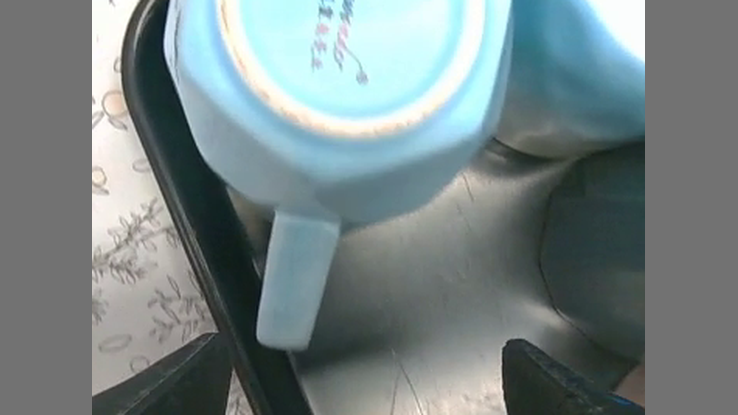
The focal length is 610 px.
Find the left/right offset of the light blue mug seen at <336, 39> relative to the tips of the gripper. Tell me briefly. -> Just about 0.2 in to the left.
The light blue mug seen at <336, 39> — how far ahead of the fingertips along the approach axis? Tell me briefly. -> I'd say 0.6 in.
